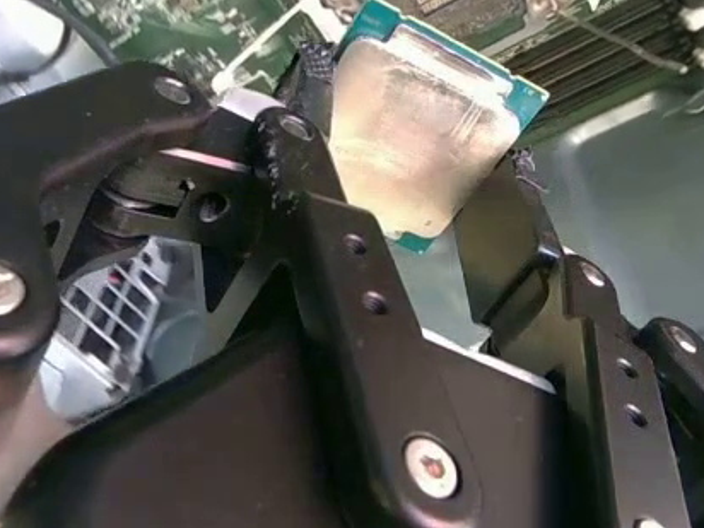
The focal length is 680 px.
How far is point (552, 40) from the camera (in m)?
0.292
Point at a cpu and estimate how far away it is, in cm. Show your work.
Pixel: (422, 125)
Endpoints: (332, 86), (486, 174)
Apparent size = √((486 - 332)² + (174 - 86)²) = 177 px
Actual size ≈ 4.0 cm
Distance from the camera = focal length × actual size / apparent size = 680 × 4.0 / 177 = 15.4 cm
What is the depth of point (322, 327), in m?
0.074
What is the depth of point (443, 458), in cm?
6.3
